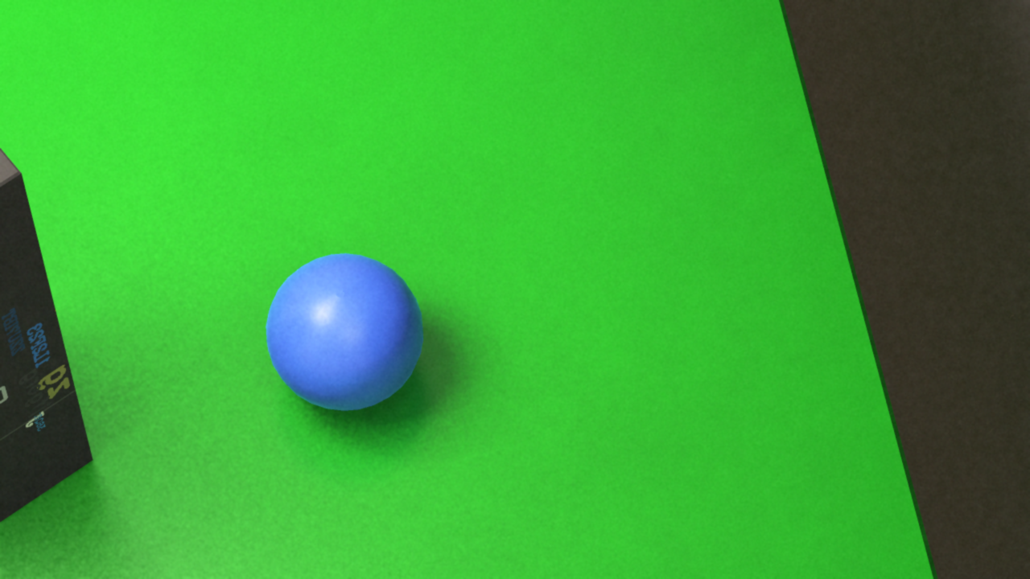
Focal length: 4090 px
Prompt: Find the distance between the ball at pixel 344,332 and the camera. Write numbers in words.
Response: five feet

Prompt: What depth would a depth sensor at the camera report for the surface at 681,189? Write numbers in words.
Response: five feet

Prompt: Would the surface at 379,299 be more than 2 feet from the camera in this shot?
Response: yes

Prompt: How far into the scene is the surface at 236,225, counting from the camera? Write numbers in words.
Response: five feet

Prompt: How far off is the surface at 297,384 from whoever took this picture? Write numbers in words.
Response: five feet

